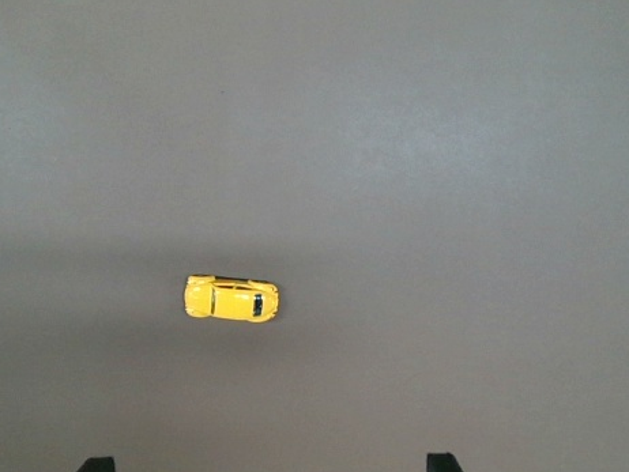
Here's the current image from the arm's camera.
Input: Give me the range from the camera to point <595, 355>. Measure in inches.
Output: 23.6 inches
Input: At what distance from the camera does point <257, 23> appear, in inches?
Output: 23.0 inches
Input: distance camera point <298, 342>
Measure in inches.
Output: 24.0 inches
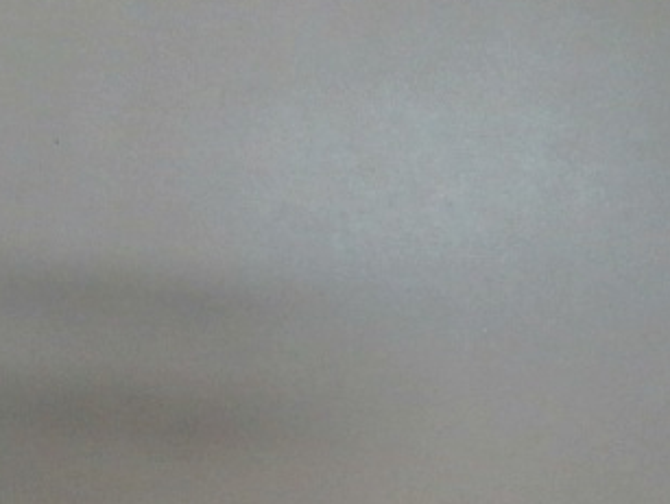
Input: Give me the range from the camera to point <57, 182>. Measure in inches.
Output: 23.6 inches
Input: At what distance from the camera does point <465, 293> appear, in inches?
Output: 24.3 inches
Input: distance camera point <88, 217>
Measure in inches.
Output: 23.7 inches
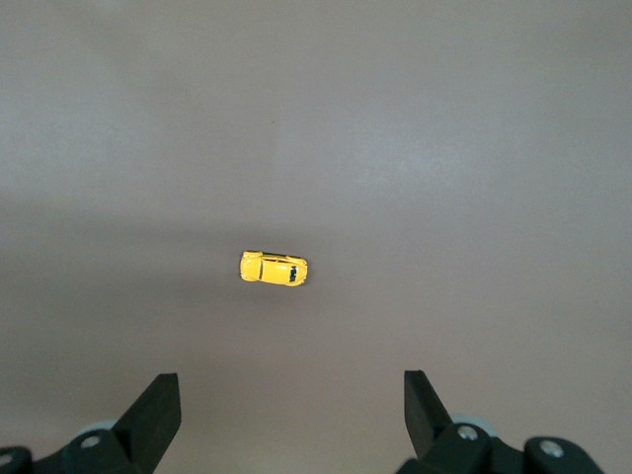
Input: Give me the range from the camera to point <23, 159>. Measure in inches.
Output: 24.4 inches
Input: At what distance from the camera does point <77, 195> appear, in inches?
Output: 24.6 inches
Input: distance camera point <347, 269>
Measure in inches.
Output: 24.3 inches
